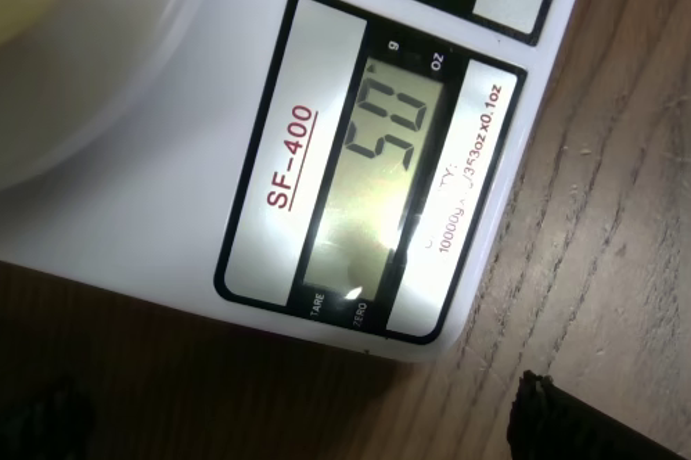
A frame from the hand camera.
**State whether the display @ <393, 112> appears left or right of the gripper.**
right

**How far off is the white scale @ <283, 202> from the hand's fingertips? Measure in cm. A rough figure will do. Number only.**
4

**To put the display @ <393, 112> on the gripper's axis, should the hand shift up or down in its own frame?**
up

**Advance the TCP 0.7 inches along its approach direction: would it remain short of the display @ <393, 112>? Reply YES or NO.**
YES

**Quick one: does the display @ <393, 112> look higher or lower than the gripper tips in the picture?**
higher

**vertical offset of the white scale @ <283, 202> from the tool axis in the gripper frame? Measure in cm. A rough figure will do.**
up by 4

